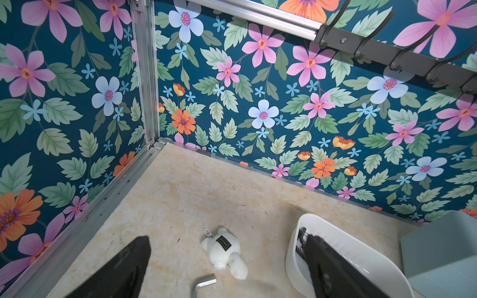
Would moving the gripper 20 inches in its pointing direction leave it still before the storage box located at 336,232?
no

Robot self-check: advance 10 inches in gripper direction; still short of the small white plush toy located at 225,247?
no

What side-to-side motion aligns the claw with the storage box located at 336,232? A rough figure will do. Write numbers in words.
ten inches right

